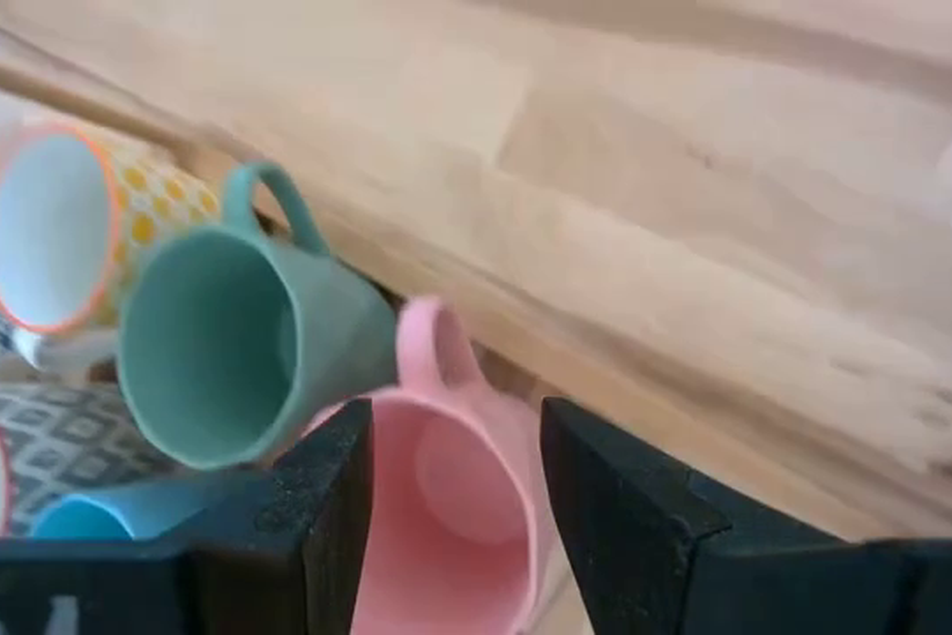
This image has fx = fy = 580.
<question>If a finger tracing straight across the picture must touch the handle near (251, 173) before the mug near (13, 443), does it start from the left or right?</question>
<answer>right</answer>
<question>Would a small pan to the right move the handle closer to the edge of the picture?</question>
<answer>yes</answer>
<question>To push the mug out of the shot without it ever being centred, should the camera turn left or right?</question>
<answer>right</answer>
